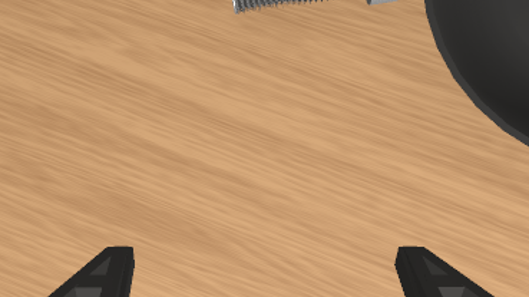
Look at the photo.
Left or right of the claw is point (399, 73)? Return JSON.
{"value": "right"}
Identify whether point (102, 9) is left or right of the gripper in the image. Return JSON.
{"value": "left"}
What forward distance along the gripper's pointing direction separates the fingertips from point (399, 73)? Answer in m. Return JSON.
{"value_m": 0.132}
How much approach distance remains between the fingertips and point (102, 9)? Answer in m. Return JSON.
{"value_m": 0.166}
